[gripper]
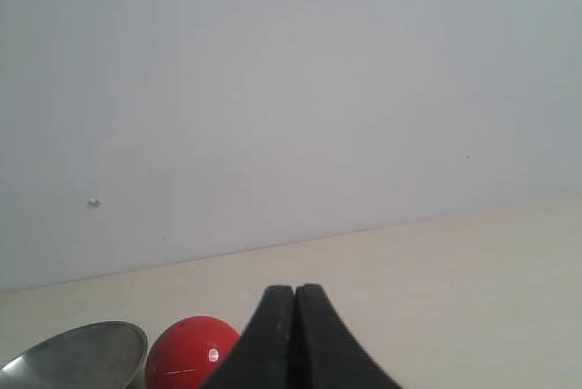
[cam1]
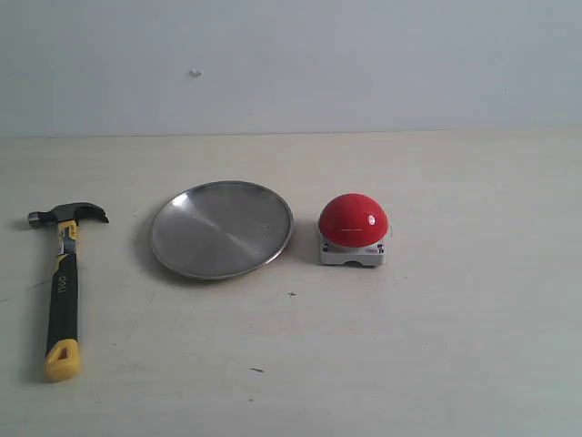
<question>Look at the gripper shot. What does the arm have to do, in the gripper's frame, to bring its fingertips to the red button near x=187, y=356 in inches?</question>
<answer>3.3 to the left, 8.2 down, 9.5 forward</answer>
